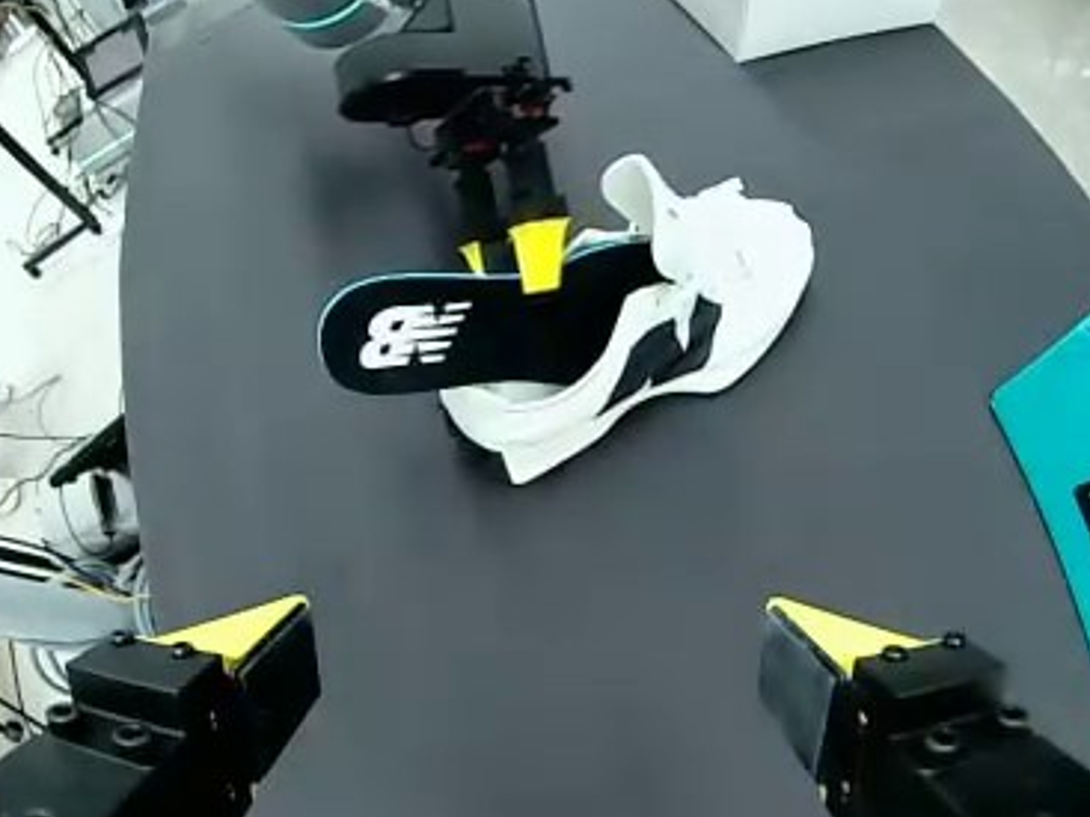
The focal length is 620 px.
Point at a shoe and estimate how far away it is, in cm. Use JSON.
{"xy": [696, 328], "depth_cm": 38.7}
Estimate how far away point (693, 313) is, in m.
0.381
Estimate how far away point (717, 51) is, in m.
0.561
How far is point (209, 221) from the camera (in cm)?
55.9
